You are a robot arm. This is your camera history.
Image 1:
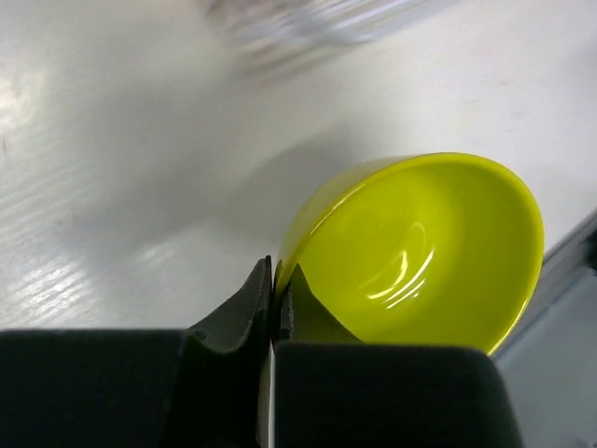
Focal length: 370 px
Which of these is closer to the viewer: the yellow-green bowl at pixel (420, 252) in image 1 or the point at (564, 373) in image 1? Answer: The yellow-green bowl at pixel (420, 252) in image 1
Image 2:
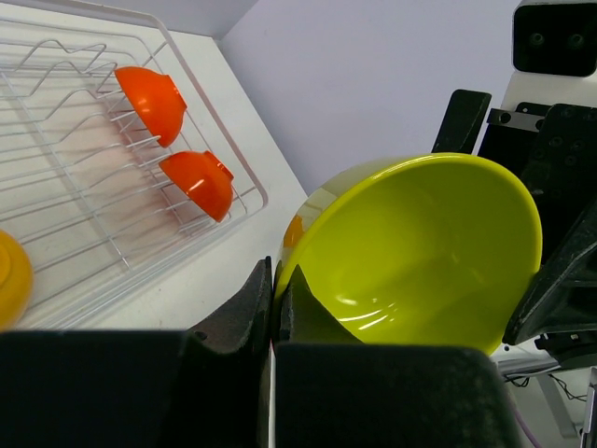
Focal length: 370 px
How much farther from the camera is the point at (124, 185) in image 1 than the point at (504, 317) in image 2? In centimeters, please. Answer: 3.2 cm
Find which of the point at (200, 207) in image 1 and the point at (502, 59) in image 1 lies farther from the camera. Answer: The point at (502, 59) in image 1
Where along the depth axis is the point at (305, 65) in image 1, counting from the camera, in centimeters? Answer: 22.6 cm
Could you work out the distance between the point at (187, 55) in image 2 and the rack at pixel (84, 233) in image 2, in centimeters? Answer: 46.4 cm
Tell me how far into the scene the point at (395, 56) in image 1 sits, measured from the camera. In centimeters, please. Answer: 25.6 cm
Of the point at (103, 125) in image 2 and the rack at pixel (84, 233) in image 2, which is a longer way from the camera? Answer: The point at (103, 125) in image 2
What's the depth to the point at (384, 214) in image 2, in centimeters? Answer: 17.3 cm
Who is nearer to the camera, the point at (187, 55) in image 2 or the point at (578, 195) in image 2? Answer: The point at (578, 195) in image 2
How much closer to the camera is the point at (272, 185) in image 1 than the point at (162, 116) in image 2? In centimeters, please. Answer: 22.5 cm
